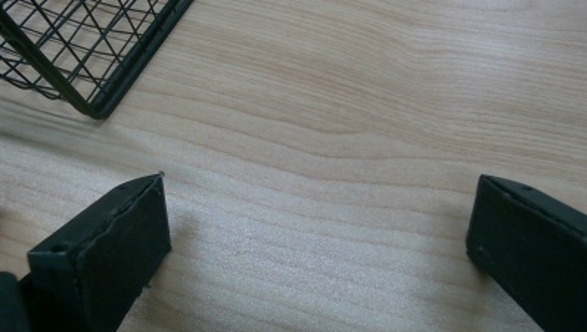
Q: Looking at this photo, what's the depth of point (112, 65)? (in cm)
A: about 12.8 centimetres
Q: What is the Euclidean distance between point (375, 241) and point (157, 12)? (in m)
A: about 0.135 metres
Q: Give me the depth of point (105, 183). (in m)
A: about 0.106 metres
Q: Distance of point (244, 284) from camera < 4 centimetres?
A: nope
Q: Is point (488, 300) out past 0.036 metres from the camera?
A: yep
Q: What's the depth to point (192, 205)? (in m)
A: about 0.102 metres
